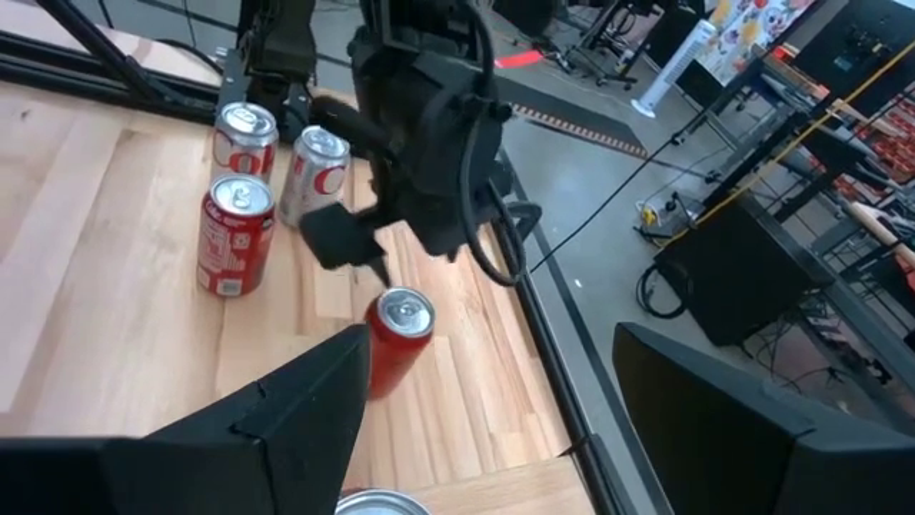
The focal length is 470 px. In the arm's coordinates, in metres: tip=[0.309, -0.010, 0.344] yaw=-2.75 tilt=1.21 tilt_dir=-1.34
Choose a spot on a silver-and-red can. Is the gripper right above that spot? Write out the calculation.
Silver-and-red can: pixel (236, 212)
Where the gripper would land: (381, 482)
Error right in the picture ≈ -0.123 m
Error up in the picture ≈ 0.257 m
Picture right, in the arm's axes = (cos(yaw), sin(yaw)) = (cos(-2.75), sin(-2.75)) = (-0.924, -0.382)
Picture up, in the arm's axes = (-sin(yaw), cos(yaw)) = (0.382, -0.924)
Move = error right × picture right + error up × picture up = -0.123 × (-0.924, -0.382) + 0.257 × (0.382, -0.924) = (0.212, -0.190) m
New position = tip + move = (0.309, -0.010) + (0.212, -0.190) = (0.521, -0.200) m
Length of the move = √(0.212² + (-0.190)²) = 0.285 m
Lined up (within 0.02 m)? 0.285 ≥ 0.02, so no
